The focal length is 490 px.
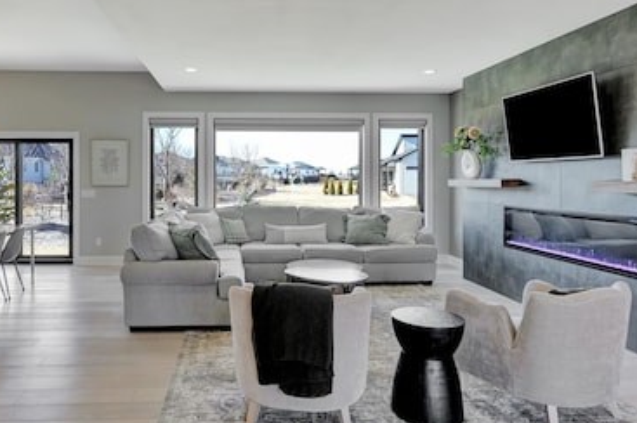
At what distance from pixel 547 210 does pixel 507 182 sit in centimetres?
54

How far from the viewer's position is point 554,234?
4796 millimetres

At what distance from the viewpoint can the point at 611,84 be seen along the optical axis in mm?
4048

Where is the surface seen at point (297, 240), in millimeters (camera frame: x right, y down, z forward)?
(-305, 355, 6320)

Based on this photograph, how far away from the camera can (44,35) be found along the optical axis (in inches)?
189

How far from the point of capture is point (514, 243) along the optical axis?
536cm

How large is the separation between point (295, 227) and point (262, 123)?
1.74 metres

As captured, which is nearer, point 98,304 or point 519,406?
point 519,406

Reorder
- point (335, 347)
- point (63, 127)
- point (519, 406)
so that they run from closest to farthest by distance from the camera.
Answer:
point (335, 347), point (519, 406), point (63, 127)

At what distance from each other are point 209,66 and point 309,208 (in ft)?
8.00

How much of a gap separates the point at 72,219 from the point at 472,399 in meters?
5.93

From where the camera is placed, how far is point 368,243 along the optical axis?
6.34 meters

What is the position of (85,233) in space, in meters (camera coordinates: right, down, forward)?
(-3.43, 0.32, 6.80)

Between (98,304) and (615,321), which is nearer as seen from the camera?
(615,321)

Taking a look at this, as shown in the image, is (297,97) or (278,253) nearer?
(278,253)

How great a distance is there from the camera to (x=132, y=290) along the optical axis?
4.03 meters

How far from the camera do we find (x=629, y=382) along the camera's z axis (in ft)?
11.3

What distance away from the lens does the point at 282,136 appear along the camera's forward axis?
7.29 metres

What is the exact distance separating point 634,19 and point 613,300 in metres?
2.32

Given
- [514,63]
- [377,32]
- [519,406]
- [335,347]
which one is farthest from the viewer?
[514,63]

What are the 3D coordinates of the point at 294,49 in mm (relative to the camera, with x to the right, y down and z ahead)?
(-259, -1610, 4705)

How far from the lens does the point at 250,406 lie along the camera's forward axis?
2576 mm

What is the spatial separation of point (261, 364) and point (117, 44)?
4.41m
